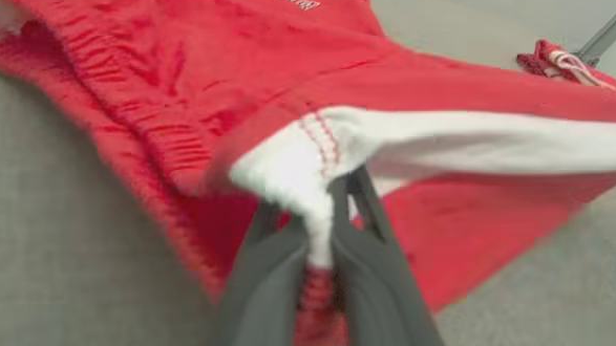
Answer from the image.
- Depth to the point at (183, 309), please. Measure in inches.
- 7.1 inches
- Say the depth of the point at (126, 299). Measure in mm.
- 174 millimetres
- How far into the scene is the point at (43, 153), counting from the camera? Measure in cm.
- 19.4 centimetres
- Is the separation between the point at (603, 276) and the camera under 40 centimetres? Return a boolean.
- True
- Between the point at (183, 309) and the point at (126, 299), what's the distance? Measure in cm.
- 1.9 centimetres
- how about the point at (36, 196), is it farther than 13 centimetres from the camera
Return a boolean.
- True
